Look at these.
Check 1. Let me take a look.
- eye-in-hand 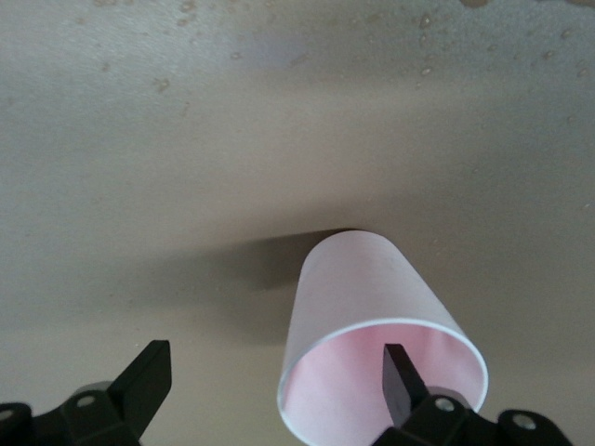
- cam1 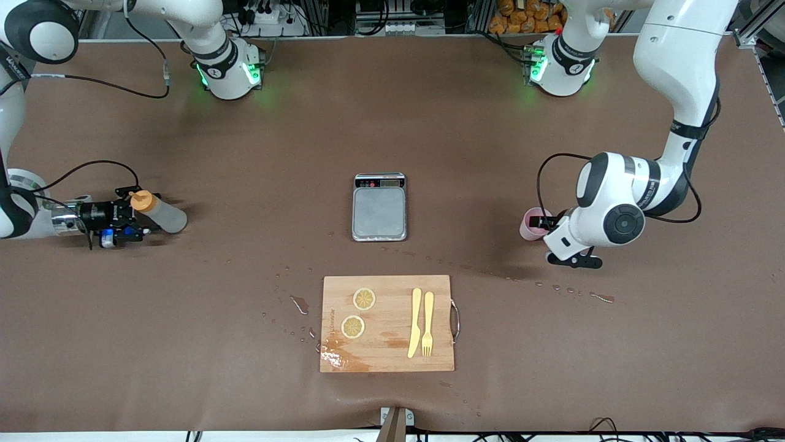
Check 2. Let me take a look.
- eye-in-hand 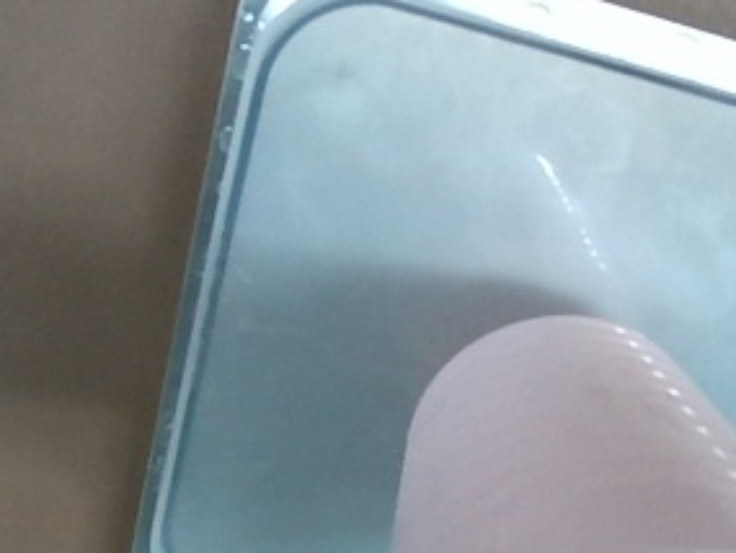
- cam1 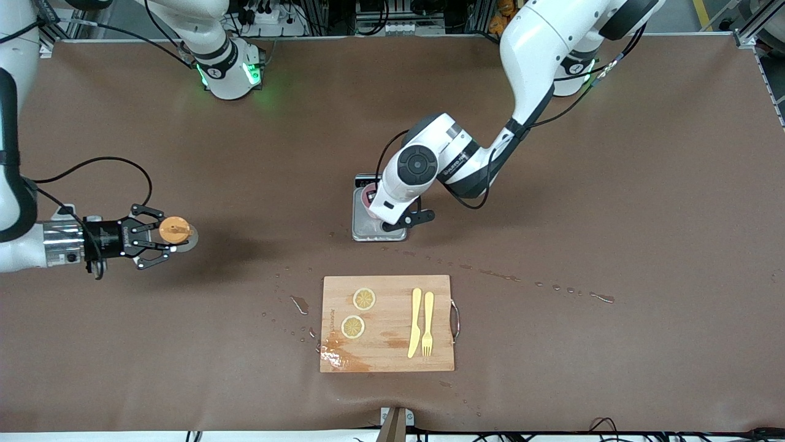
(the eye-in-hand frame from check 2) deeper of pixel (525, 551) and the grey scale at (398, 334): the grey scale at (398, 334)
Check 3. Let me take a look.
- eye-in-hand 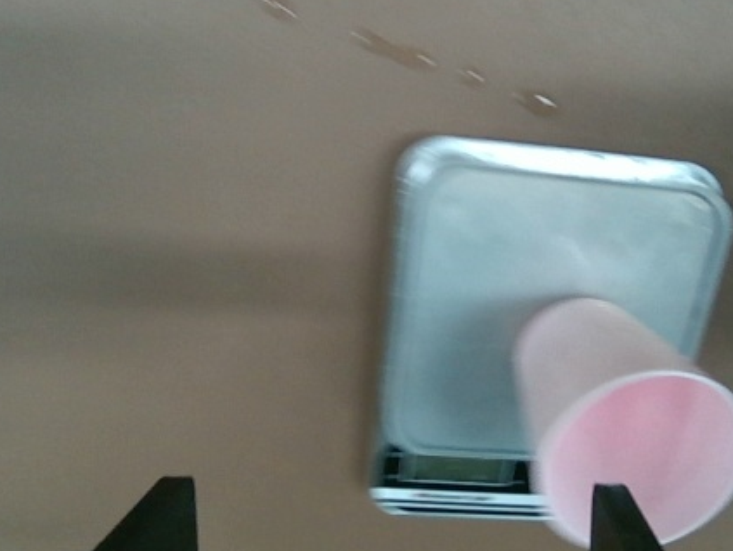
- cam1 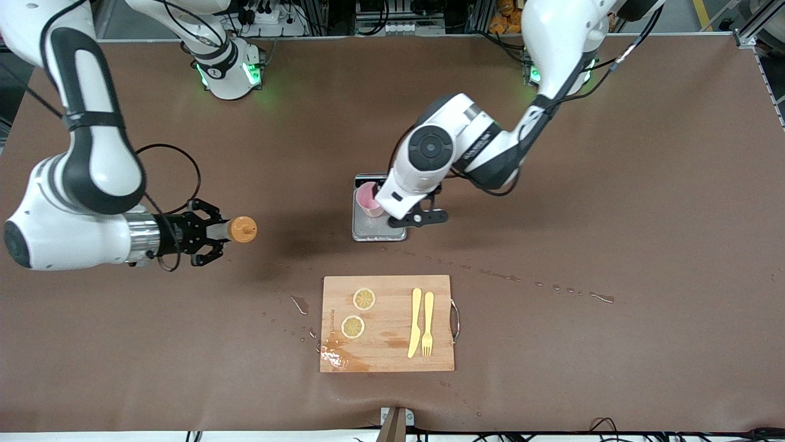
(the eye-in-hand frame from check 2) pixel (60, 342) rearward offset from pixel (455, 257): 5cm
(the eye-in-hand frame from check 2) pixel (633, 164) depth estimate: 19cm
